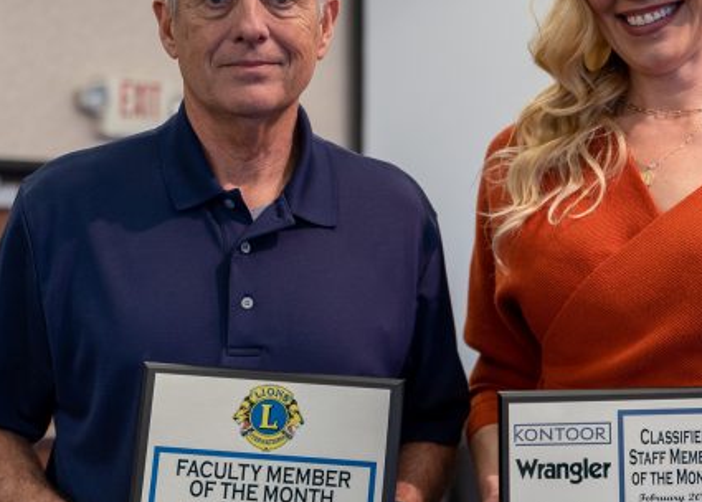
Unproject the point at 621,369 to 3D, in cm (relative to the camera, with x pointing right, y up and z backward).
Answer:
(35, -15, -202)

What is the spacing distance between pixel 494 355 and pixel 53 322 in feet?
2.09

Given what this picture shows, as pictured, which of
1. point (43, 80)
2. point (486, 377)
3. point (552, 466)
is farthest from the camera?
point (43, 80)

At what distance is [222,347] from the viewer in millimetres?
2024

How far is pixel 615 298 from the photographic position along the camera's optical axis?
2.01 m

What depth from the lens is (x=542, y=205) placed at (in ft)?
7.05

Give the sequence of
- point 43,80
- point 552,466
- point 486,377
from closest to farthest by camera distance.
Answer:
point 552,466
point 486,377
point 43,80

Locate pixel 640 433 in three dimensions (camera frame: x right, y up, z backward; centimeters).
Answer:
(35, -22, -193)

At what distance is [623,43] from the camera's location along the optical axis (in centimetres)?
214

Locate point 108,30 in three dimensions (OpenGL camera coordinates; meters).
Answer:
(-0.98, 0.89, -6.38)

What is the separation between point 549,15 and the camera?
2278mm

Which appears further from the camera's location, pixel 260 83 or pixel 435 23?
pixel 435 23

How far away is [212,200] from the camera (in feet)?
6.83

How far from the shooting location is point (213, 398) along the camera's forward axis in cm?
195

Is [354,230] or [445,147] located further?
[445,147]

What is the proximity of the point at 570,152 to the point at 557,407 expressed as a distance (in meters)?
0.41

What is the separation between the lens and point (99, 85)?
6.26 meters

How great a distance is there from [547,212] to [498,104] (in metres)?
5.12

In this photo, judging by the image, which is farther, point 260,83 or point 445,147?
point 445,147

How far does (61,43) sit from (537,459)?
4605 mm

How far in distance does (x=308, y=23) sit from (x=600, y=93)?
460 millimetres

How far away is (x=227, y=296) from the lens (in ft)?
6.66
